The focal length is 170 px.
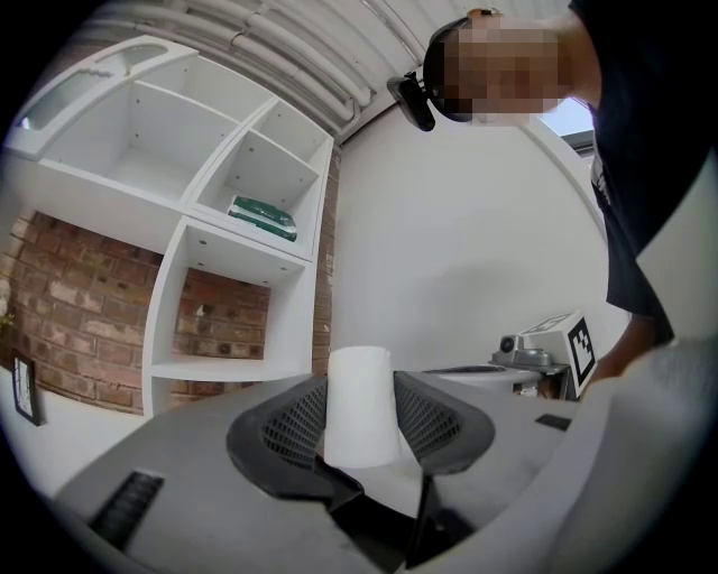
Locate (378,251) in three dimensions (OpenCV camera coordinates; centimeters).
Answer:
(7.9, -15.1, 72.2)

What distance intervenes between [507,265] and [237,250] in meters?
0.690

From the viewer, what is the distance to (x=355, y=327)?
2.300 feet

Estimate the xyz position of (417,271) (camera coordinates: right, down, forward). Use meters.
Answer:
(0.205, -0.052, 0.583)

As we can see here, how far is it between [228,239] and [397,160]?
919 millimetres

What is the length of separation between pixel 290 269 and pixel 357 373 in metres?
0.361

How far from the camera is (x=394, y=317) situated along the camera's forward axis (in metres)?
0.599

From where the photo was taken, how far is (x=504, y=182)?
1.411 ft

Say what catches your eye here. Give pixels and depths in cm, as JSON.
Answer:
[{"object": "green package", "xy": [266, 216], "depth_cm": 34.8}]

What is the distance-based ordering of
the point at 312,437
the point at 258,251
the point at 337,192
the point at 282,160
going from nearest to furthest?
the point at 312,437 → the point at 258,251 → the point at 282,160 → the point at 337,192

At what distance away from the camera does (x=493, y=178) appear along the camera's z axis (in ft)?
1.504

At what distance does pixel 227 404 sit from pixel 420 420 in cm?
9.4

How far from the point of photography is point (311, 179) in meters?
0.514

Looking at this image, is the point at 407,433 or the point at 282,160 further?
the point at 282,160

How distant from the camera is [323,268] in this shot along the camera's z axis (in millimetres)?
846

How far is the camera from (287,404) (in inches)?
2.54

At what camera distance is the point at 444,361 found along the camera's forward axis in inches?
17.82

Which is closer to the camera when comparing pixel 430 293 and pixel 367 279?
pixel 430 293
